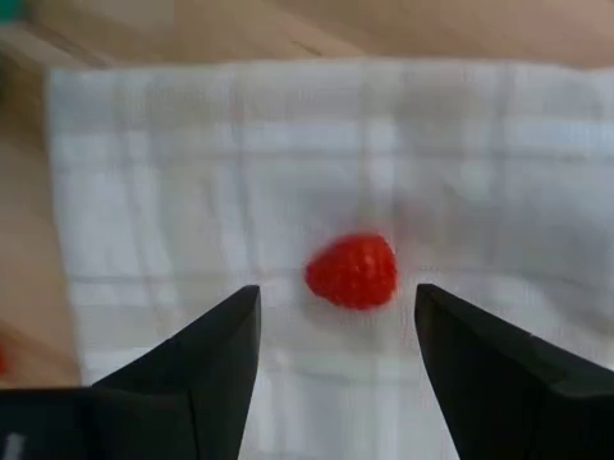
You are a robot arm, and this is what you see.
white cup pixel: not in view
